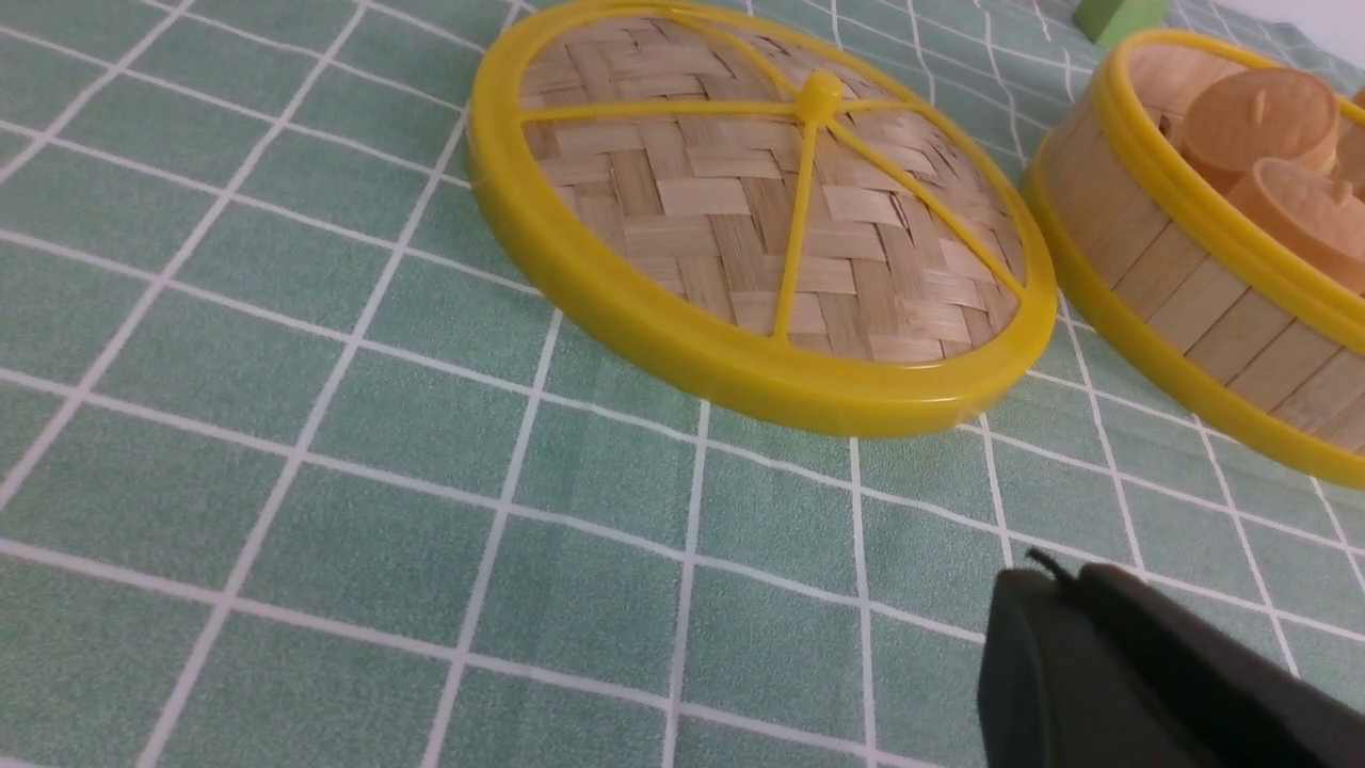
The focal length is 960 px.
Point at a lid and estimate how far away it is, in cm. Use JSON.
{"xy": [763, 204], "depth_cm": 29.6}
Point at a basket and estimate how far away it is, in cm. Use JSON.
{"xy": [1183, 288], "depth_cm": 34.4}
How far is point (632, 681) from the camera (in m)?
0.208
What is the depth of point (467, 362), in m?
0.251
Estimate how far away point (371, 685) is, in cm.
18.9
